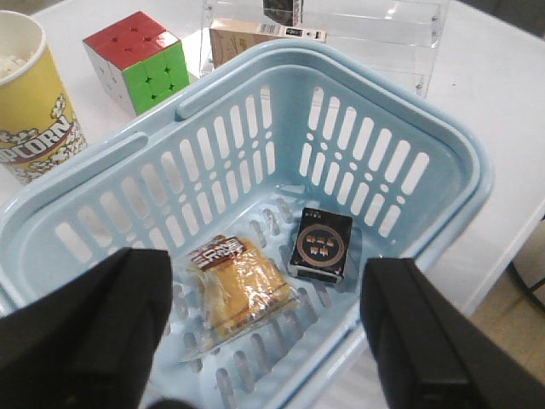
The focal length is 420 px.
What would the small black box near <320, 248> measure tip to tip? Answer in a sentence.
The real-world length of the small black box near <320, 248> comes to approximately 7 cm.
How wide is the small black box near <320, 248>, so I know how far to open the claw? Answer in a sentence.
The span of the small black box near <320, 248> from edge to edge is 5 cm.
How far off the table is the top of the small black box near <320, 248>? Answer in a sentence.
Measured up from the table, the highest point of the small black box near <320, 248> is at 4 cm.
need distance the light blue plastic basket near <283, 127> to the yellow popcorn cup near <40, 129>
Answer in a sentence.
Going straight from the light blue plastic basket near <283, 127> to the yellow popcorn cup near <40, 129> covers 25 cm.
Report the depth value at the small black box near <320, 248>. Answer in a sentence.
The distance from the camera to the small black box near <320, 248> is 43 cm.
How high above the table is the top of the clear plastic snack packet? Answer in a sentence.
Measured up from the table, the highest point of the clear plastic snack packet is at 6 cm.
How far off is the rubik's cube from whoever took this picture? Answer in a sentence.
The rubik's cube has a depth from the camera of 51 cm.
